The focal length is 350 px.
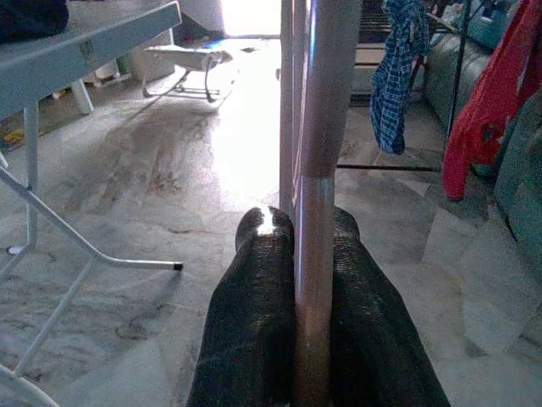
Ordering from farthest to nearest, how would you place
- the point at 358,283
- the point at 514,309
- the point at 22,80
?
the point at 514,309 > the point at 22,80 > the point at 358,283

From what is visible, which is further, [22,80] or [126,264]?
[126,264]

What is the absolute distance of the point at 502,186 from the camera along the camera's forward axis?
1.190 metres

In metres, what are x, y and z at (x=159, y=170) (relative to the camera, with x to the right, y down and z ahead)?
(-0.482, -0.143, 1.450)

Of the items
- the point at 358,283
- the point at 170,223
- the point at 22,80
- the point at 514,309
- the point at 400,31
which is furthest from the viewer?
the point at 170,223

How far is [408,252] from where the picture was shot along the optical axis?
1.066m

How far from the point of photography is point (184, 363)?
814 millimetres

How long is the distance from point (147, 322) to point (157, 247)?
269 millimetres

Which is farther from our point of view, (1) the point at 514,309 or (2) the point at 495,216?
(2) the point at 495,216

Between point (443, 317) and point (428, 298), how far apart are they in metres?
0.060

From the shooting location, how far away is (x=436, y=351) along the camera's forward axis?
824 millimetres

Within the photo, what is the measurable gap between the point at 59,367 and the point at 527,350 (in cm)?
111.4

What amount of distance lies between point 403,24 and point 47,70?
68.0 cm

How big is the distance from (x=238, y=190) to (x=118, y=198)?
45.3 cm

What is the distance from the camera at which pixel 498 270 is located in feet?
3.290

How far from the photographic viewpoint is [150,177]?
140.5 centimetres

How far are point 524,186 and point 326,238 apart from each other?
1.158 m

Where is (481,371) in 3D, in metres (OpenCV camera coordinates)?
(0.474, 0.384, 0.791)

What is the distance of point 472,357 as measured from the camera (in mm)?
814

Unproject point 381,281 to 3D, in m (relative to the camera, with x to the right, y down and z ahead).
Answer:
(0.020, 0.015, 0.066)

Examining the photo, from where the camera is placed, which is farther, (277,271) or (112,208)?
(112,208)

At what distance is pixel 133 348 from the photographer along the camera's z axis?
84.7 cm

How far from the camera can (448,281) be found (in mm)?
978
